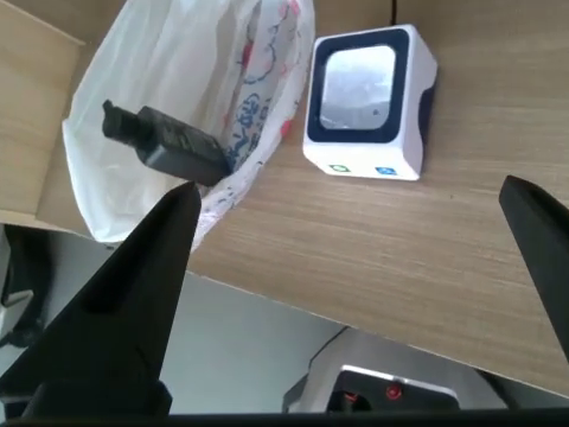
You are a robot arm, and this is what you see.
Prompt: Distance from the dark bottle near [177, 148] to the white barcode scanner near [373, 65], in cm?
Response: They're about 21.2 cm apart.

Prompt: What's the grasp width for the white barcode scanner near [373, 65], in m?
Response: Looks like 0.106 m.

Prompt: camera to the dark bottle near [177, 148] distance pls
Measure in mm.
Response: Its depth is about 393 mm.

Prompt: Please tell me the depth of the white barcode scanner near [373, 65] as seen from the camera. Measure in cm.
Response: The camera is 31.3 cm from the white barcode scanner near [373, 65].

